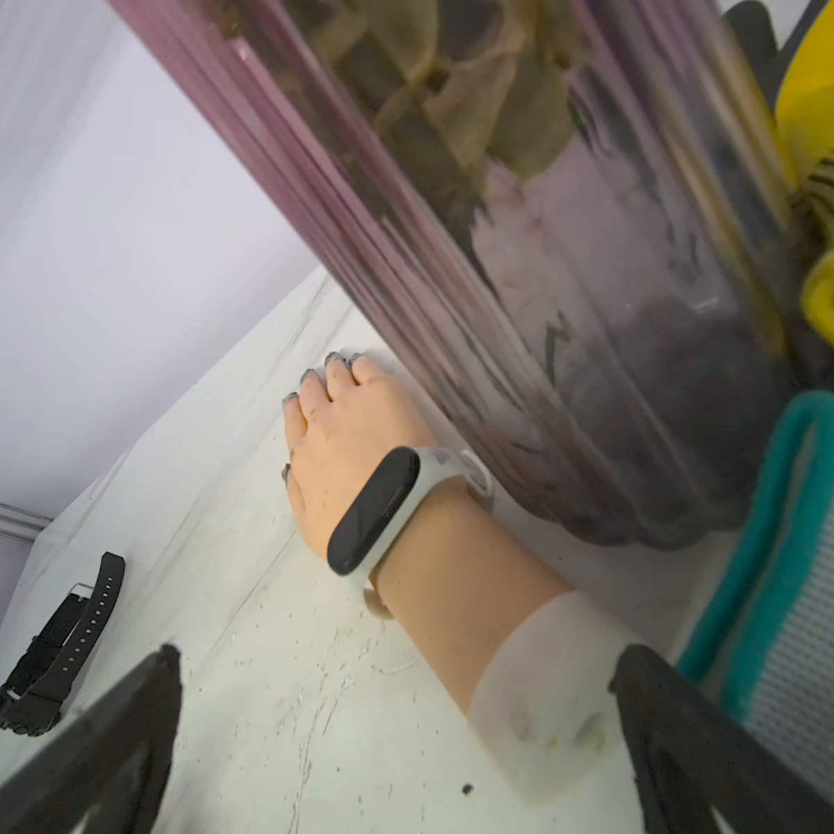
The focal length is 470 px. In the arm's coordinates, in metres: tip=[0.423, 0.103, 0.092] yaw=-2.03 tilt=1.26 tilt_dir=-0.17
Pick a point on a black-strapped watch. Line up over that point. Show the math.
Black-strapped watch: pixel (22, 705)
Where the gripper would land: (486, 700)
Offset right in the picture ≈ -0.407 m
Offset up in the picture ≈ 0.038 m
Picture right, in the arm's axes = (cos(yaw), sin(yaw)) = (cos(-2.03), sin(-2.03)) = (-0.443, -0.896)
Picture up, in the arm's axes = (-sin(yaw), cos(yaw)) = (0.896, -0.443)
Move = offset right · picture right + offset up · picture up = -0.407 · (-0.443, -0.896) + 0.038 · (0.896, -0.443) = (0.214, 0.348) m
New position = tip + move = (0.423, 0.103) + (0.214, 0.348) = (0.637, 0.451) m
Distance to move = √(0.214² + 0.348²) = 0.409 m
Already lined up (within 0.02 m)? 0.409 ≥ 0.02, so no
